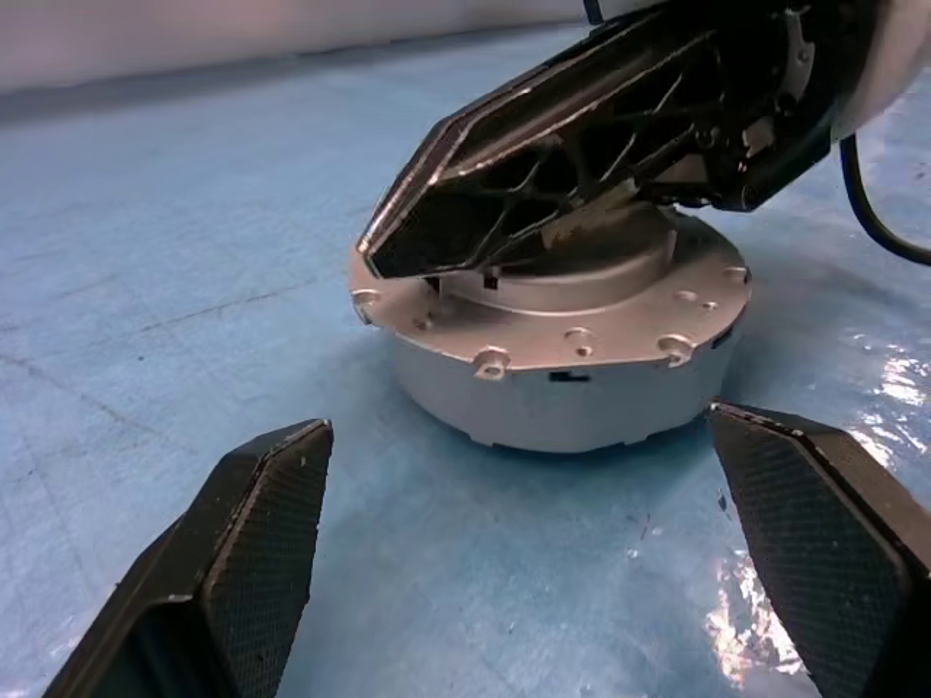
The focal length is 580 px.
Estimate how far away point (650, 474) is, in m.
0.135
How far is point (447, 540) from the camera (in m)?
0.122
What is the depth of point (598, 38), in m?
0.108
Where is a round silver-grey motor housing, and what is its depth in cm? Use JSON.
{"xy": [589, 348], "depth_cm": 11.7}
